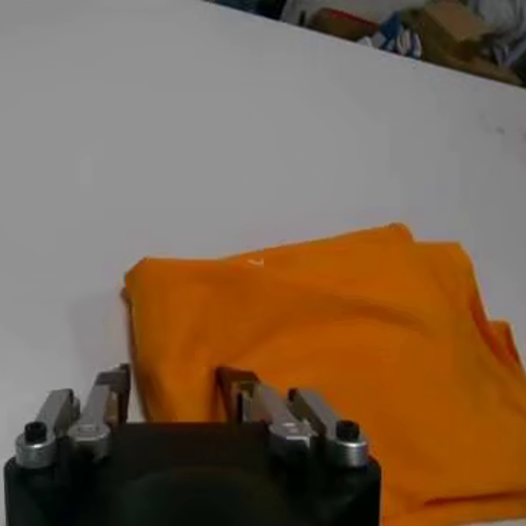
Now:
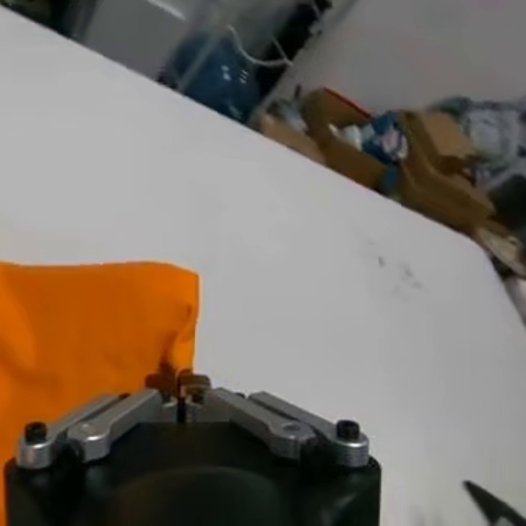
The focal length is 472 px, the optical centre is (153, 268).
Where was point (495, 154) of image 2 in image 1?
[510, 26]
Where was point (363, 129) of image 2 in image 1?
[374, 38]
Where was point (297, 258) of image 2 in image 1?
[440, 139]
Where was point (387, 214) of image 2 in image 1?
[482, 89]
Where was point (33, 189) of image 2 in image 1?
[238, 122]
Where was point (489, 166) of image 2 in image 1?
[507, 41]
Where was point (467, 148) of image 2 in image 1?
[481, 27]
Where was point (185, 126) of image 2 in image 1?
[303, 48]
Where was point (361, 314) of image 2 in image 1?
[510, 175]
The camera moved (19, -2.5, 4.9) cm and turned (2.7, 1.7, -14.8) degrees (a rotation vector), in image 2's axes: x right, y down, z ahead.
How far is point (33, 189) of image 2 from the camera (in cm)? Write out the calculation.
In image 1: (238, 122)
Lens distortion: small
Corrected for the turn = (238, 122) rotated by (-2.7, -1.7, 14.8) degrees = (254, 171)
Disparity in x = 254 - 33 = 221 px
Pixels from centre = 254 - 153 = 101 px
Depth = (focal length · move right - pixels from centre · move ahead) / disparity = (472 · 19 - 101 · 4.9) / 221 = (8968 - 494.9) / 221 = 8473.1 / 221 = 38.3 cm
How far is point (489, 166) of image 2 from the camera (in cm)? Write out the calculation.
In image 1: (507, 41)
Lens distortion: small
Corrected for the turn = (507, 41) rotated by (-2.7, -1.7, 14.8) degrees = (521, 164)
Disparity in x = 521 - 489 = 32 px
Pixels from centre = 521 - 153 = 368 px
Depth = (focal length · move right - pixels from centre · move ahead) / disparity = (472 · 19 - 368 · 4.9) / 32 = (8968 - 1803.2) / 32 = 7164.8 / 32 = 223.9 cm
